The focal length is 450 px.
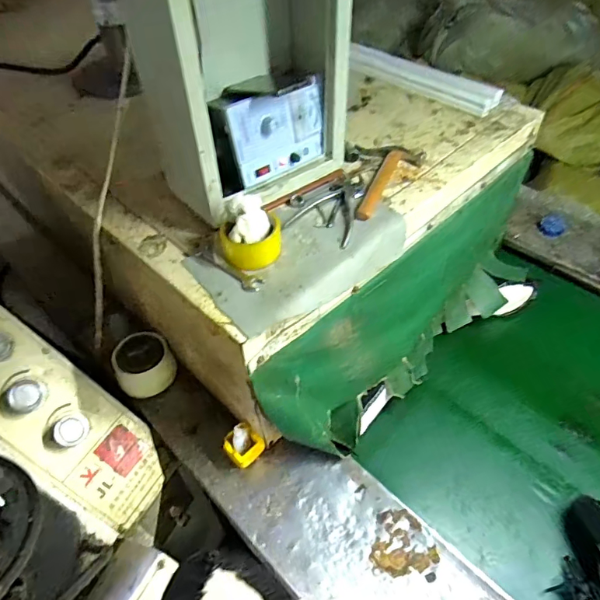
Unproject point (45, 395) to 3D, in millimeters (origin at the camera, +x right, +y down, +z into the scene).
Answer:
(-476, 179, 847)

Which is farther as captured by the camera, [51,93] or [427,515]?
[51,93]

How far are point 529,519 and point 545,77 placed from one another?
6.934 ft

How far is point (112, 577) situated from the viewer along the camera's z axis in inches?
29.29

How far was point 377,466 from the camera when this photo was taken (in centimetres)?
89.6

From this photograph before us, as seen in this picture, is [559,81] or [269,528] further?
[559,81]

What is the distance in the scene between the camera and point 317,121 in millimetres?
820

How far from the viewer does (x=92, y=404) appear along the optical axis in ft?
2.94

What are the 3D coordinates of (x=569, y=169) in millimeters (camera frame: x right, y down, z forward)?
(1167, -567, 1963)

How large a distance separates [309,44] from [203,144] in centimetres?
28.1

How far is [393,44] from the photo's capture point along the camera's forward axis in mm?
2243

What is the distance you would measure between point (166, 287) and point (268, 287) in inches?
6.74

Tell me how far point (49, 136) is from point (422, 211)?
0.84 meters

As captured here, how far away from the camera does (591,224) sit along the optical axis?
4.052ft

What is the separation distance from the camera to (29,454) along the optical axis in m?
0.80

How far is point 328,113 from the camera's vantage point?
2.653 feet

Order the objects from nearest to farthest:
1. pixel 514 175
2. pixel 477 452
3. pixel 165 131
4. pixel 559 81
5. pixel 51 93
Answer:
pixel 165 131 → pixel 477 452 → pixel 514 175 → pixel 51 93 → pixel 559 81

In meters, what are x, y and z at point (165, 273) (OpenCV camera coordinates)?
(-0.214, -0.041, 0.721)

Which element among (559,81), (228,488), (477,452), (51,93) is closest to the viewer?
(228,488)

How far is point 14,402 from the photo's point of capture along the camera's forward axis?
2.553 ft

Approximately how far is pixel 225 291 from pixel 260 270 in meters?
0.07

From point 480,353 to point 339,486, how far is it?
1.808 ft
